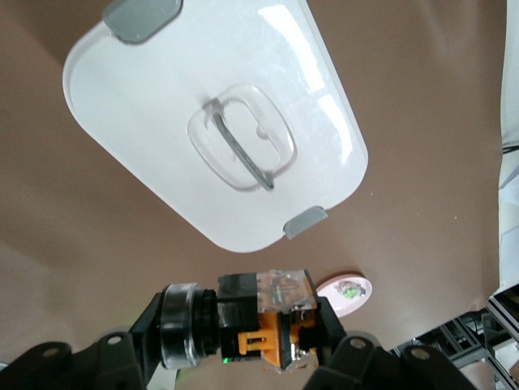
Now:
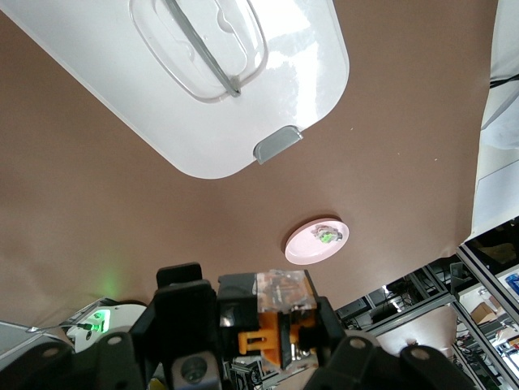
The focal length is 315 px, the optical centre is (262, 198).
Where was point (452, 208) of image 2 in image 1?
[477, 262]
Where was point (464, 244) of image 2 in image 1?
[493, 297]
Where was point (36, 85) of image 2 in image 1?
[97, 169]
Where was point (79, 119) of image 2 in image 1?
[128, 194]
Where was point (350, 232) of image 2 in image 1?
[374, 287]
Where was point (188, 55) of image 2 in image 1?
[231, 158]
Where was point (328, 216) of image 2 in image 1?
[351, 272]
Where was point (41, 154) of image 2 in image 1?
[93, 224]
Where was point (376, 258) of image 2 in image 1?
[401, 312]
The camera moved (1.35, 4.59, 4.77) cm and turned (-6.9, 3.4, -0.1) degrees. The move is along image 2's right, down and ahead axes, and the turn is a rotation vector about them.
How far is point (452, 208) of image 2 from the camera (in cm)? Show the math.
In image 1: (477, 262)
Lens distortion: small
Without the rotation = (477, 262) rotated by (6.9, -3.4, 0.1) degrees = (447, 222)
Shift in y = 222 − 208 = 14 px
Pixels from centre = 222 − 198 = 24 px
Depth = (focal length × move down − pixels from centre × move ahead) ÷ shift = (315 × 4.59 − 24 × 4.77) ÷ 14 = (1445.85 − 114.48) ÷ 14 = 1331.37 ÷ 14 = 95.1 cm
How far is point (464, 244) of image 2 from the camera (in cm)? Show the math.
In image 1: (493, 297)
Lens distortion: small
Without the rotation = (493, 297) rotated by (6.9, -3.4, 0.1) degrees = (459, 254)
Shift in y = 254 − 244 = 10 px
Pixels from centre = 254 − 198 = 56 px
Depth = (focal length × move down − pixels from centre × move ahead) ÷ shift = (315 × 4.59 − 56 × 4.77) ÷ 10 = (1445.85 − 267.12) ÷ 10 = 1178.73 ÷ 10 = 117.9 cm
